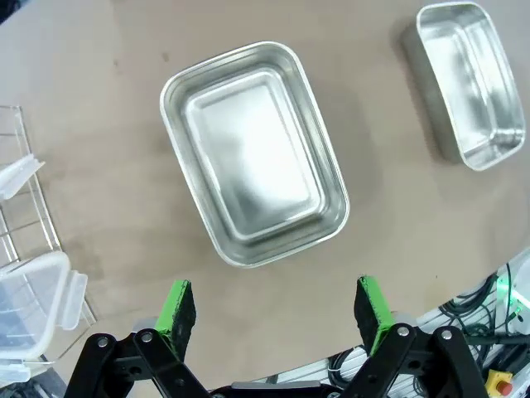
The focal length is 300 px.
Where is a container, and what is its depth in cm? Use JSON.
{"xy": [245, 126], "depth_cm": 30.0}
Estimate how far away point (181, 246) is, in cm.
31.8
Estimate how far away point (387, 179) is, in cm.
31.8
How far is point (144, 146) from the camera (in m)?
0.30
